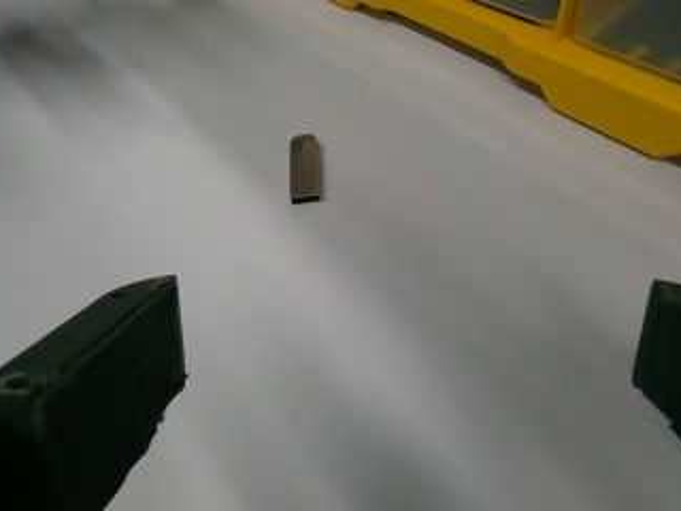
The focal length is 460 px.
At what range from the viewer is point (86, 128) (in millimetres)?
247

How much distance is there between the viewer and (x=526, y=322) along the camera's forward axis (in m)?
0.148

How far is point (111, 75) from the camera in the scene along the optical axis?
27.4 centimetres

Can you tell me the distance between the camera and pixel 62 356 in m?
0.064

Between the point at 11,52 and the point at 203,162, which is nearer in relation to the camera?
the point at 203,162

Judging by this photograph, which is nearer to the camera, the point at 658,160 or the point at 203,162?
the point at 658,160

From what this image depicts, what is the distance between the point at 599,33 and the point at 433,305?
0.130 metres

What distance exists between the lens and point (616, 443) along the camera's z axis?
0.406ft

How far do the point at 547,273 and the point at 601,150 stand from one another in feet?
0.220

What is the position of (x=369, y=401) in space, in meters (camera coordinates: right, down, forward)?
(0.009, 0.045, 0.142)

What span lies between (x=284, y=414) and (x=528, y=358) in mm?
78

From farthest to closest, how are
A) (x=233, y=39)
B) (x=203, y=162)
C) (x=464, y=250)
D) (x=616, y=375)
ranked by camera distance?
1. (x=233, y=39)
2. (x=203, y=162)
3. (x=464, y=250)
4. (x=616, y=375)

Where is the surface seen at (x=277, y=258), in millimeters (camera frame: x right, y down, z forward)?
(-24, 1, 179)

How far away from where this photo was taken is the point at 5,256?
203 millimetres

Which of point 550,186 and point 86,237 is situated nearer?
point 550,186

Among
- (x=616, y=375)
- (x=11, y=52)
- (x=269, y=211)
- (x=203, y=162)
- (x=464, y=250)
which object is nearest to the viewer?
(x=616, y=375)

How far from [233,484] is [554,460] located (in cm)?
9.1

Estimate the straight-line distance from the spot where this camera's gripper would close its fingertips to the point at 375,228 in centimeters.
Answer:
7.0

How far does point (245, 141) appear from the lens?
0.727ft

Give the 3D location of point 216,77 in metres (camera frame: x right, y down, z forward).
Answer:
(-0.068, -0.097, 0.256)

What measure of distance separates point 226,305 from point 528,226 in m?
0.115

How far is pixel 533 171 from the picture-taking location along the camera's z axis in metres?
0.184

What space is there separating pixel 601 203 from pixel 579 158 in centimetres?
2.4

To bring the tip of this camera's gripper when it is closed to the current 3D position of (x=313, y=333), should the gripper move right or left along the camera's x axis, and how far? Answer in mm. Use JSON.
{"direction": "left", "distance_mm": 23}

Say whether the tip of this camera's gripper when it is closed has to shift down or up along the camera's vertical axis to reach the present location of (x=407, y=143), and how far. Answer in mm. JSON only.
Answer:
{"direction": "up", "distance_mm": 56}

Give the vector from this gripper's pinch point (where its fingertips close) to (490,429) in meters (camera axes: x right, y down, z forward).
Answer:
(0.029, 0.044, 0.020)

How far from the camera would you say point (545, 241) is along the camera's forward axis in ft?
0.539
